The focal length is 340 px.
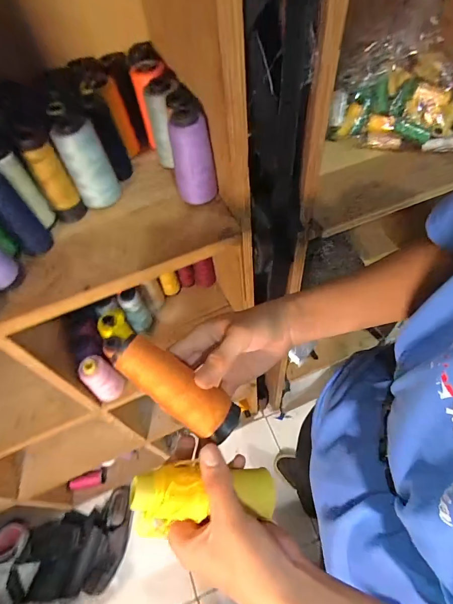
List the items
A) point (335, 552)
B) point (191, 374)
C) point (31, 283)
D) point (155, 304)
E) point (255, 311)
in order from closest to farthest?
point (191, 374) → point (255, 311) → point (335, 552) → point (31, 283) → point (155, 304)

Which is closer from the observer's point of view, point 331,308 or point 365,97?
point 331,308

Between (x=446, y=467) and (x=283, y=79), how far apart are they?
0.367 meters

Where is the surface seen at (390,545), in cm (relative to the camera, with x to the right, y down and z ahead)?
(14.7, 21.8, 30.7)

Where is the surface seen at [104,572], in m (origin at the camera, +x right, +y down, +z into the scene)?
(-0.377, 0.835, 1.057)

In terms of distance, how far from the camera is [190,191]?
44.8 cm

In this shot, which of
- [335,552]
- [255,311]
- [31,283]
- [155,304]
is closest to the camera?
[255,311]

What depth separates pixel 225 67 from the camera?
30.6cm

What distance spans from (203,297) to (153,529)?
57.3cm

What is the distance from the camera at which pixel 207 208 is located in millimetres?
462

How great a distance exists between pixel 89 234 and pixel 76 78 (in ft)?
0.716

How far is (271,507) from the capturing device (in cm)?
28.4

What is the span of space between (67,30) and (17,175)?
25.8 cm

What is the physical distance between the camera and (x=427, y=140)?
547 mm

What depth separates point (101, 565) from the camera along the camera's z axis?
1.070 metres

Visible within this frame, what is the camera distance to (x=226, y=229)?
17.58 inches

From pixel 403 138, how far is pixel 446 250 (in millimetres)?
318

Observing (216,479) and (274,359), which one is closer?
(216,479)

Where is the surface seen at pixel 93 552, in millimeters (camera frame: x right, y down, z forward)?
(-425, 799, 1092)

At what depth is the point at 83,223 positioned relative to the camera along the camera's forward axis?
0.477m

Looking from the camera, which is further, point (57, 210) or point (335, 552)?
point (57, 210)

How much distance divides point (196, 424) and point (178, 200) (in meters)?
0.322

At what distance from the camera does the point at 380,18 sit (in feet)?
1.737
